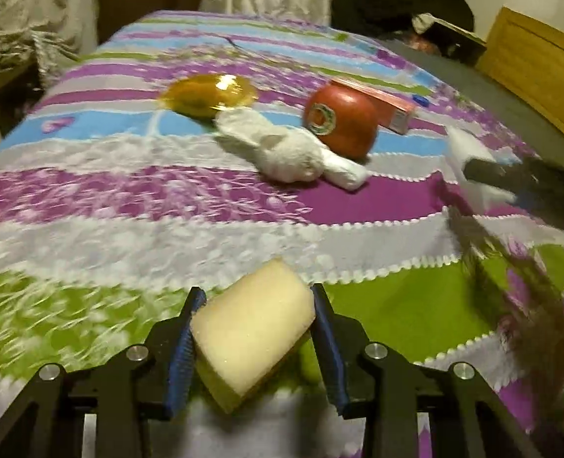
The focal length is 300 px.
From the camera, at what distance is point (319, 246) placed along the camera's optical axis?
195 mm

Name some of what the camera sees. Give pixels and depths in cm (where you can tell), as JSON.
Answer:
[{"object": "wooden headboard", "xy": [551, 80]}, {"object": "striped bedspread", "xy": [108, 237], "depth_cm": 16.5}, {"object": "yellow wrapper", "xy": [209, 94], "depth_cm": 27.6}, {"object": "crumpled white tissue", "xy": [290, 151], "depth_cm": 22.3}, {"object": "red apple", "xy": [342, 121], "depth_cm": 26.3}, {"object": "pale yellow sponge block", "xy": [253, 333], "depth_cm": 9.4}]

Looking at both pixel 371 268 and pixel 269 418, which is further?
pixel 371 268

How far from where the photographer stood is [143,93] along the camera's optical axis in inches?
13.14

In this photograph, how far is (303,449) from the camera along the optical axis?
10.8 centimetres

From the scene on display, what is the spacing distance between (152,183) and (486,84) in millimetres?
1527

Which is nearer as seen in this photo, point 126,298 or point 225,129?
point 126,298

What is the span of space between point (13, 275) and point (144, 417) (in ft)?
0.47

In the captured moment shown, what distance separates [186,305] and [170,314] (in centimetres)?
4.5

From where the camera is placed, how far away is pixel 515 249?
0.23m

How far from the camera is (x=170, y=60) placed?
0.45m

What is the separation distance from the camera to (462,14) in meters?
1.32

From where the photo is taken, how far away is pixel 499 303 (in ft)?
0.58

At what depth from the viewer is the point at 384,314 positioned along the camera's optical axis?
163 millimetres

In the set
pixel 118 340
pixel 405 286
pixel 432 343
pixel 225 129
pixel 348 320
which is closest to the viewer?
pixel 348 320

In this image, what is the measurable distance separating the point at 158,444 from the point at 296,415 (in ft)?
0.20

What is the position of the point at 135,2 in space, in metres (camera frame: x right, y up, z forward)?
(-1.154, 1.858, 1.731)

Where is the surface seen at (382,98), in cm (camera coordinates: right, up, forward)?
(15.0, 18.9, 39.6)
